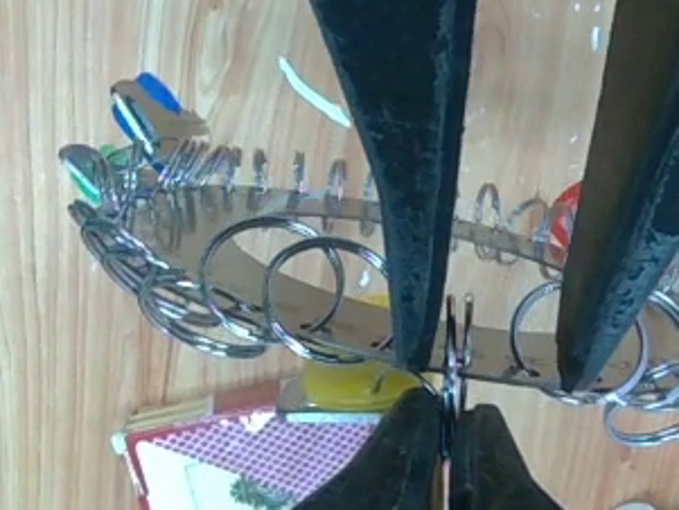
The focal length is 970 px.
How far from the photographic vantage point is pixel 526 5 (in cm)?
35.2

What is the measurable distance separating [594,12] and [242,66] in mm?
130

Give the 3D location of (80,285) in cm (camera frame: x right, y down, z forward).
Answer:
(-9.1, 1.2, 36.7)

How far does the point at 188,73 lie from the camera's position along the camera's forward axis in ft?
1.149

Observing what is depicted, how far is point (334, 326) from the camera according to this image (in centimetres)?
15.6

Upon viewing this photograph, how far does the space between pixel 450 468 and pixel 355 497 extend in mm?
22

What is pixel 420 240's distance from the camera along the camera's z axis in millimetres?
115

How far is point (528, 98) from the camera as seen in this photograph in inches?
14.22

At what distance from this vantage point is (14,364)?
1.226ft

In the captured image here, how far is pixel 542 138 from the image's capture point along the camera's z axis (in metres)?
0.366

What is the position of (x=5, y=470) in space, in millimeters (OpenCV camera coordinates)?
(-124, 82, 384)

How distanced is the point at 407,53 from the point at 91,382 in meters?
0.308

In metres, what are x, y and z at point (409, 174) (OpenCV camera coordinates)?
(0.008, -0.009, 0.106)

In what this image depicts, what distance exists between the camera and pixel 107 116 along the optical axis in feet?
1.153

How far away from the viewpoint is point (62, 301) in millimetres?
368

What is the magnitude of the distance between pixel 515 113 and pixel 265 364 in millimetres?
135
